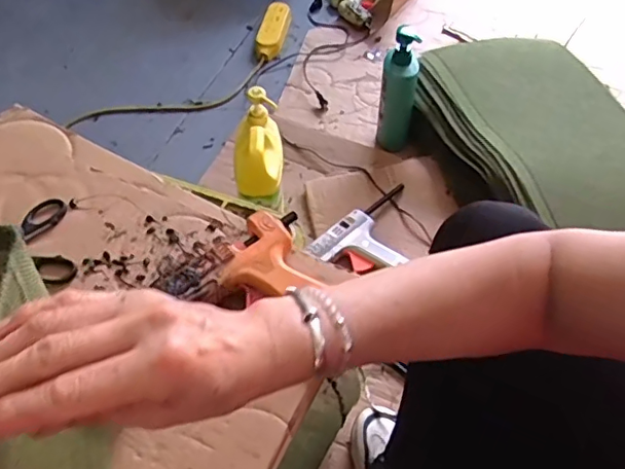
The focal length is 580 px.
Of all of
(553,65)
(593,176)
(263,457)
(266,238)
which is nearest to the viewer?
(263,457)

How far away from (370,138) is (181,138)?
0.382 m

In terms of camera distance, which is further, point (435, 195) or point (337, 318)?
point (435, 195)

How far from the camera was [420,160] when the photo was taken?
3.533 feet

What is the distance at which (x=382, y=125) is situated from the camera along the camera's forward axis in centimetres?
110.2

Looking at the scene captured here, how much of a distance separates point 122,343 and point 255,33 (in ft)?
4.157

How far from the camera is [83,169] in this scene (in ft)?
2.197

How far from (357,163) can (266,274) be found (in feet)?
1.953

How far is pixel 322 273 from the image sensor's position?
608mm

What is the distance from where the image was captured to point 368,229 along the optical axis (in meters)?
0.994

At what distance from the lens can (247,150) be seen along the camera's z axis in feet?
2.846

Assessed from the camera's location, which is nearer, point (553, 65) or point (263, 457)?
point (263, 457)

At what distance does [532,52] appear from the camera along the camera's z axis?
112.6cm

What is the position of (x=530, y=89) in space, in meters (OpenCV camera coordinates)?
(0.404, -0.267, 1.047)

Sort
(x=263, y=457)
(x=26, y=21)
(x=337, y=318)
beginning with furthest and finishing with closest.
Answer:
1. (x=26, y=21)
2. (x=263, y=457)
3. (x=337, y=318)

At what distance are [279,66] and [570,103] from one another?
62.8 cm

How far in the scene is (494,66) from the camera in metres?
1.110

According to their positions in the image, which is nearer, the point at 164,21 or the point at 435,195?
the point at 435,195

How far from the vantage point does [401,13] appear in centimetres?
143.8

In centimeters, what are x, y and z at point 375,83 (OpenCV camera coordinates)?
(14.1, -33.1, 126.2)

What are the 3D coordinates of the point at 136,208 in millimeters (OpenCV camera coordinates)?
(-190, -29, 639)

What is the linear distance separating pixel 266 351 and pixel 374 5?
121.9cm

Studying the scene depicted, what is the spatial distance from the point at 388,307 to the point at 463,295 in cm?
4.8
